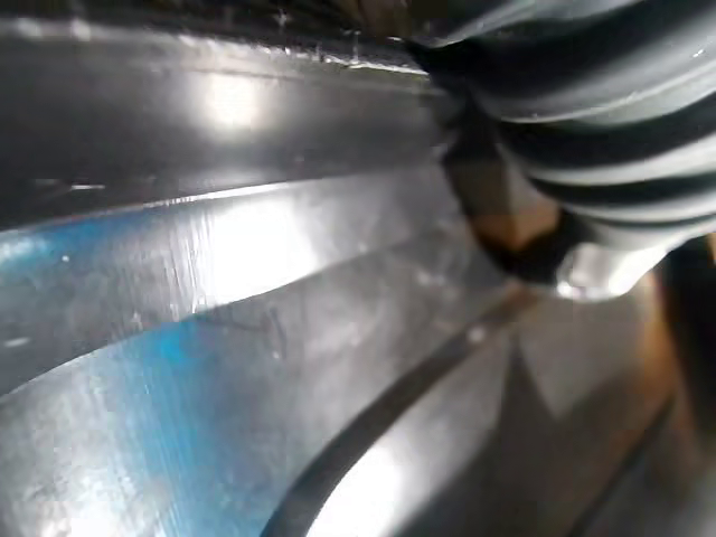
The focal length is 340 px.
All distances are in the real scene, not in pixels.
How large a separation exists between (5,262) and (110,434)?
85 mm

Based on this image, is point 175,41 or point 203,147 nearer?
point 175,41

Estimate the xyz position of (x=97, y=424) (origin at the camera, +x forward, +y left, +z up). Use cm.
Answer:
(11.5, 9.2, -5.0)

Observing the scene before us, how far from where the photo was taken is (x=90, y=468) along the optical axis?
112mm

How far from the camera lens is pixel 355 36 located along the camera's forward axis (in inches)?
2.49

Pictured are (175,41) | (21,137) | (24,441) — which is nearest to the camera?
(175,41)

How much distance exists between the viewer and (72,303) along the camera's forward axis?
0.079 meters

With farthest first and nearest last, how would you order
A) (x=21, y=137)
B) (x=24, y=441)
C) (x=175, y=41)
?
(x=24, y=441) → (x=21, y=137) → (x=175, y=41)

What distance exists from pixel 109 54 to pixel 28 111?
0.125 ft

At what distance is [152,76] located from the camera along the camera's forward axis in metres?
0.066

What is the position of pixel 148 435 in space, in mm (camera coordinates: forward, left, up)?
(123, 80, -58)

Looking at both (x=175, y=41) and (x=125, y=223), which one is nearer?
(x=175, y=41)

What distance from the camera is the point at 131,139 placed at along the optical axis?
0.250 feet

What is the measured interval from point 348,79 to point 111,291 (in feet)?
0.244

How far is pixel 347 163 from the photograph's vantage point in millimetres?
113

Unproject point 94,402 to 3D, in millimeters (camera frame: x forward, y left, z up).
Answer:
(115, 93, -42)

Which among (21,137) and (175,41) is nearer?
(175,41)

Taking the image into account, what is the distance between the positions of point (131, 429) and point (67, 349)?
2.27 inches

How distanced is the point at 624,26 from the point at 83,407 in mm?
175

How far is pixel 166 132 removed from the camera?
0.257ft

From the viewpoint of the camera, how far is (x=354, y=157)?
10.9cm

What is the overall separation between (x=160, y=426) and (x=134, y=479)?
0.018 metres

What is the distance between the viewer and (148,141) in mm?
78
